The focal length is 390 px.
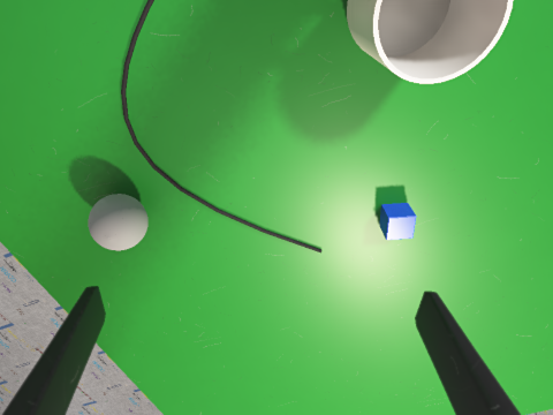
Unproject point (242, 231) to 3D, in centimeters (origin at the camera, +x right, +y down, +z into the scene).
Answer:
(-3.8, 2.6, 42.6)

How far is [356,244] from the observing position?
442 millimetres

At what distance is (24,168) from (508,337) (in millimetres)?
619

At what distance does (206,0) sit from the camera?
0.309 metres

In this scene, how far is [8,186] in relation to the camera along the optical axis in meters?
0.386

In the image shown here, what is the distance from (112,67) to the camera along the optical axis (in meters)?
0.331

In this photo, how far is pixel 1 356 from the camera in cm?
179.9

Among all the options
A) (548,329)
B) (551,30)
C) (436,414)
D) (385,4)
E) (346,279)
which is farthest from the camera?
(436,414)

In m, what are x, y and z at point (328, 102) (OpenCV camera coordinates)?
(0.047, -0.096, 0.356)

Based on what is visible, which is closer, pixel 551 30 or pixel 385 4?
pixel 385 4

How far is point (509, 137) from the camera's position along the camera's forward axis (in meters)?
0.382

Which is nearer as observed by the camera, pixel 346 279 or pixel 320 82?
pixel 320 82

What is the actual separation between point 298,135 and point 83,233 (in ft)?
0.852

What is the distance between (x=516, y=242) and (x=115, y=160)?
0.443 meters

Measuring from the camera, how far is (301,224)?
1.391 feet

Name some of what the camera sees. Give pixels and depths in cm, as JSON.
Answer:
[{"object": "ball", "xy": [118, 221], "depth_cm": 35.4}, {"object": "block", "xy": [398, 220], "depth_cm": 39.3}]

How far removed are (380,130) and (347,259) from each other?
0.156 metres

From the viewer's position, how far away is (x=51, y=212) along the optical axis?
1.326ft
